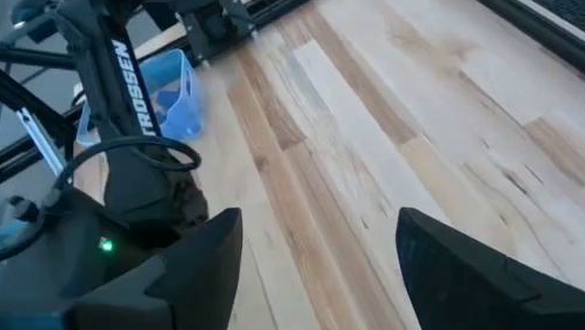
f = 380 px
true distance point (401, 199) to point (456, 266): 38 centimetres.
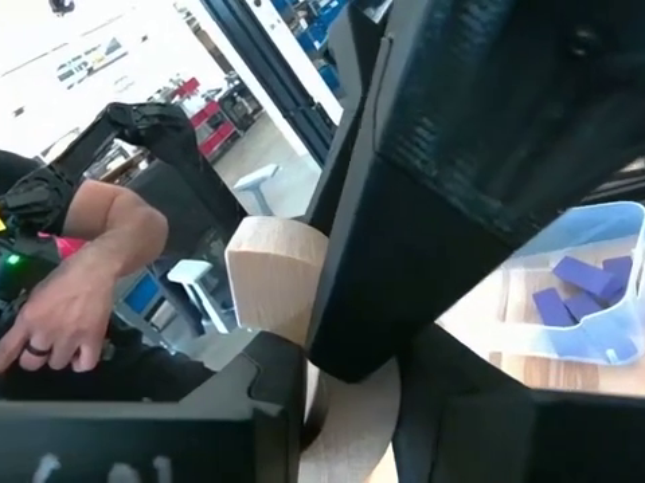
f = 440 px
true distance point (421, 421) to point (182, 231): 190 centimetres.
